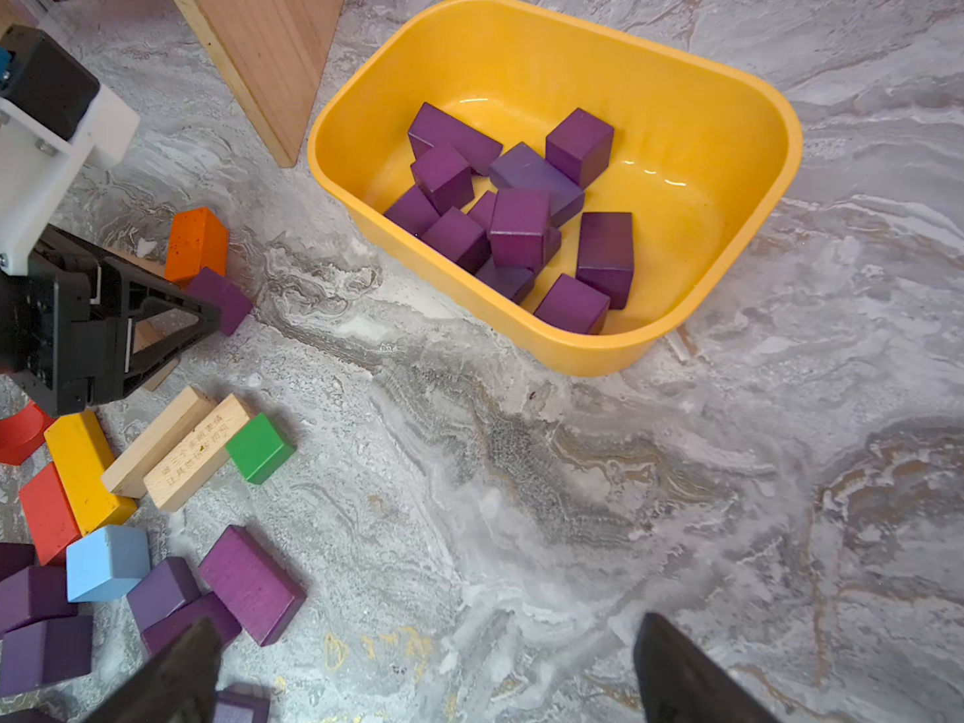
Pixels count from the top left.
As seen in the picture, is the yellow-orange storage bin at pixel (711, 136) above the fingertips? Yes
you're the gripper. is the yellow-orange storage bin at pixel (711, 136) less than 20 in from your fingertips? Yes
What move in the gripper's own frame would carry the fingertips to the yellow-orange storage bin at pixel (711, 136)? Right: 6.2 in, up: 3.7 in and forward: 8.4 in
